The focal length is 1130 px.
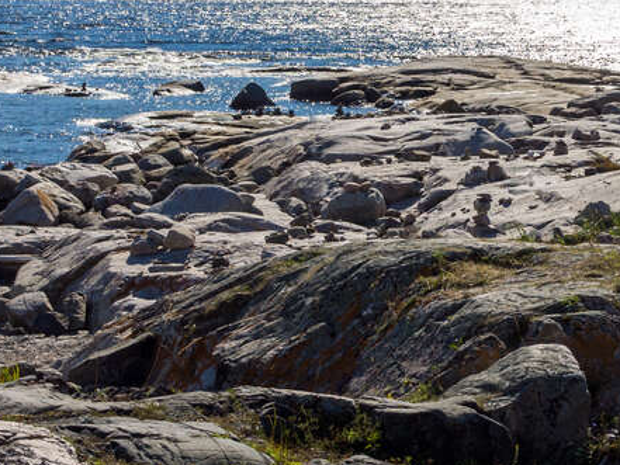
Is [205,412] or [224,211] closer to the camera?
[205,412]

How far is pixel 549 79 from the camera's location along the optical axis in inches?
2044

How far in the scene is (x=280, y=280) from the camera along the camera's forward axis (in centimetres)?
1169

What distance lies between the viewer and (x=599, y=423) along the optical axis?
843 cm

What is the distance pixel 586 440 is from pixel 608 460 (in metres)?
0.22

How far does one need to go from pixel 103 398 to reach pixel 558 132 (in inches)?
933

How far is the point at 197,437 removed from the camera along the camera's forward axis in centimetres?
758

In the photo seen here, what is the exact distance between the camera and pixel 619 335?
8.98 m

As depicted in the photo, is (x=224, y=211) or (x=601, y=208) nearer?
(x=601, y=208)

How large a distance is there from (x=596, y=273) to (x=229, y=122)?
34.2 meters

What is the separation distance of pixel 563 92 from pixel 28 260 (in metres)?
29.0

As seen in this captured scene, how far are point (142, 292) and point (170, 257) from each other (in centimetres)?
157

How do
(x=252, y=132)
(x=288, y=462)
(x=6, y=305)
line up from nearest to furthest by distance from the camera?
(x=288, y=462) < (x=6, y=305) < (x=252, y=132)

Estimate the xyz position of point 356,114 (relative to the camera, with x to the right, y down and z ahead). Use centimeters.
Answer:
(187, -459, 4433)

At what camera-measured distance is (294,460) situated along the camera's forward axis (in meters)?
7.51

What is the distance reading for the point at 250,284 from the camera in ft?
39.1

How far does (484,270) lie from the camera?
1057 centimetres

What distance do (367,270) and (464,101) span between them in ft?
106

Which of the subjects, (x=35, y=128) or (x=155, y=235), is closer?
(x=155, y=235)

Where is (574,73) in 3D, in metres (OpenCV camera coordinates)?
(12.85, -7.76, 53.98)

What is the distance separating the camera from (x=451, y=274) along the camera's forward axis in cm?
1054

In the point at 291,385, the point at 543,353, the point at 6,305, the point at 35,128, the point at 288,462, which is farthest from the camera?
the point at 35,128

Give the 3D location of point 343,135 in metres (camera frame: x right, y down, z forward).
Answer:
(0.97, -2.63, 30.97)
